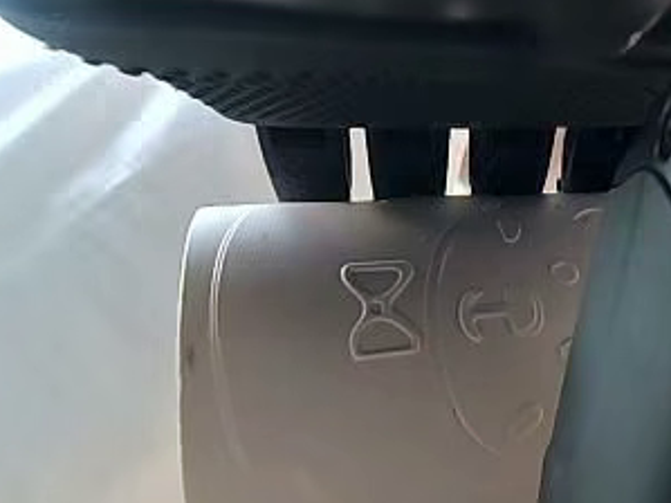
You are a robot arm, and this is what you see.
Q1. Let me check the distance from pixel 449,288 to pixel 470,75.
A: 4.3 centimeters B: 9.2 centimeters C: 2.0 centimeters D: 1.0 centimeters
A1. A

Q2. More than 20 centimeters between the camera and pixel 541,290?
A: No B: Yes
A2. A

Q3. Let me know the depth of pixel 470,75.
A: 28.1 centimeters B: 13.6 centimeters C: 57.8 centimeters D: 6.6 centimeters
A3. D

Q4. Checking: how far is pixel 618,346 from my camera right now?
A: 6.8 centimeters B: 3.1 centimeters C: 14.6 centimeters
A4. A

